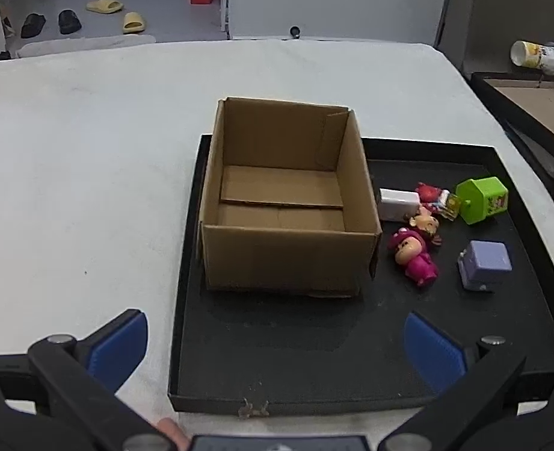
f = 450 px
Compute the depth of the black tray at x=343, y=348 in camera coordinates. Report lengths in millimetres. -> approx. 385 mm
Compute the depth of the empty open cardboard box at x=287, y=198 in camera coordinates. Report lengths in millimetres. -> approx. 500 mm
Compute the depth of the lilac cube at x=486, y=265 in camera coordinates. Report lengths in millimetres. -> approx. 409 mm
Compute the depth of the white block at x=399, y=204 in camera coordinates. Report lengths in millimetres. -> approx. 475 mm
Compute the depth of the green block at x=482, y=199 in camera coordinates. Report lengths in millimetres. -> approx. 476 mm
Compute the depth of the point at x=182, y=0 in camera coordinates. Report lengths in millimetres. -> approx. 2167 mm
